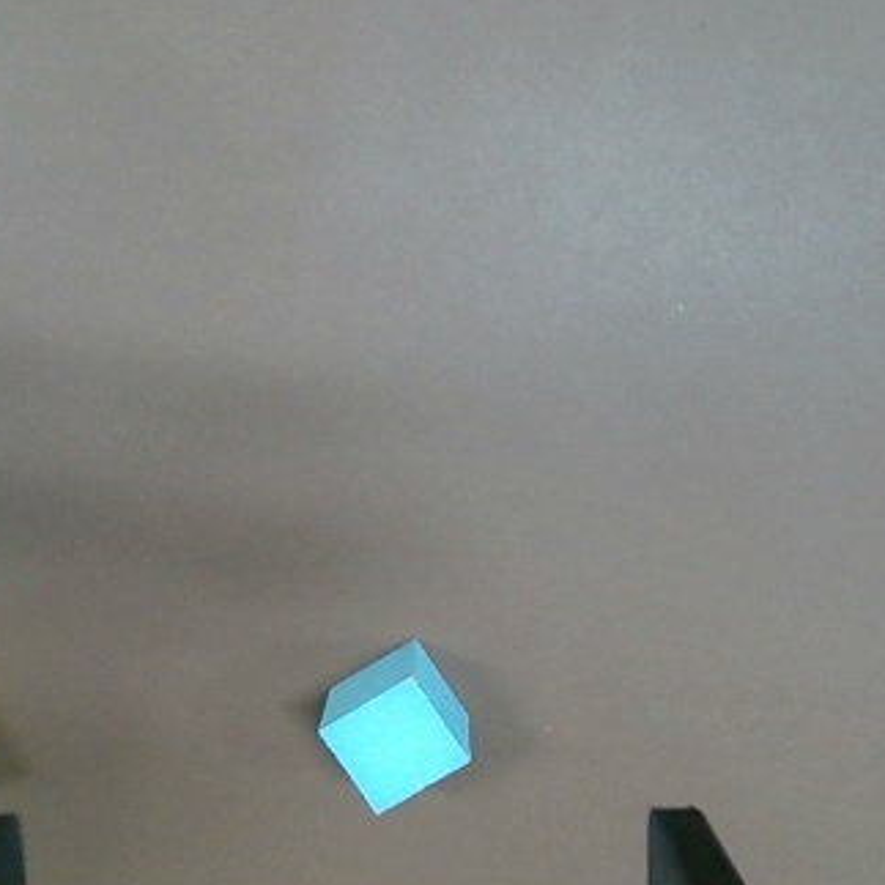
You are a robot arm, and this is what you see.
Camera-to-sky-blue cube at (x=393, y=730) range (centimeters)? 57.1 centimeters
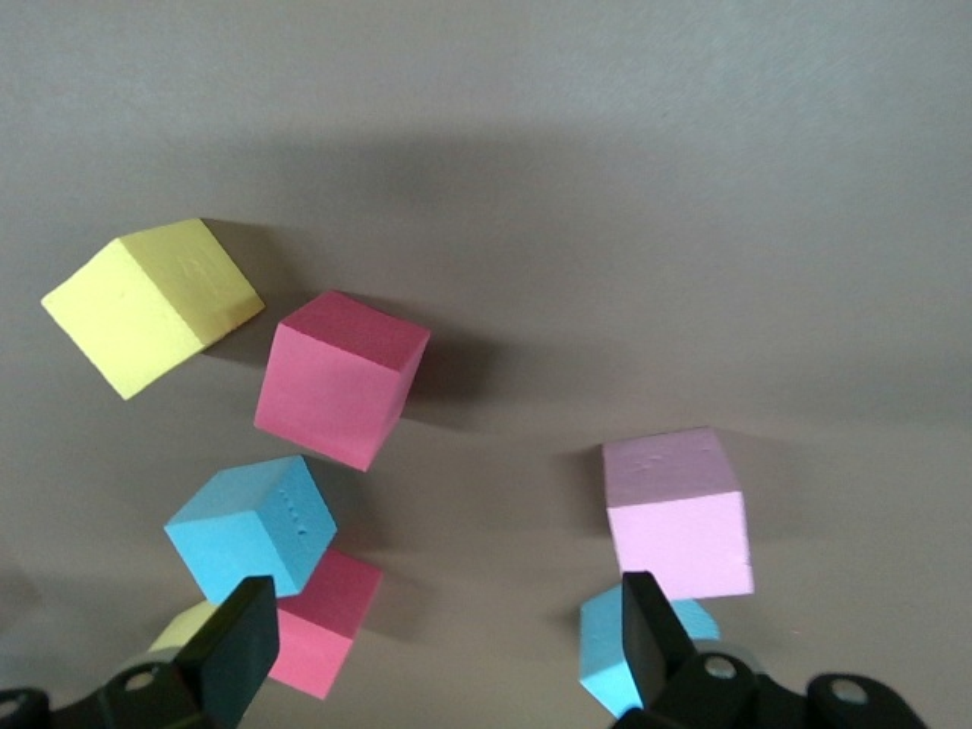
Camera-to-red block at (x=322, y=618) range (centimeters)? 35.1 centimeters
